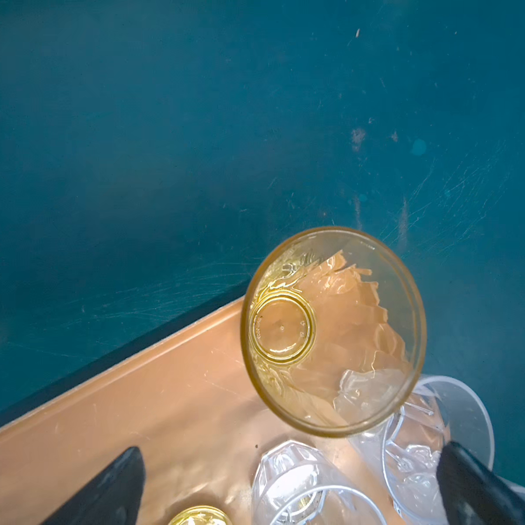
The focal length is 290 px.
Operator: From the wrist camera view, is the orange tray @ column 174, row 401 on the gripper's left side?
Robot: yes
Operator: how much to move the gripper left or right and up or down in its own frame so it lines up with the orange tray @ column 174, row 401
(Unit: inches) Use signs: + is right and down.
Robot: -3.6, 3.7
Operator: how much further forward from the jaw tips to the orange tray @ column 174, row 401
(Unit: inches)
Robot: 4.5
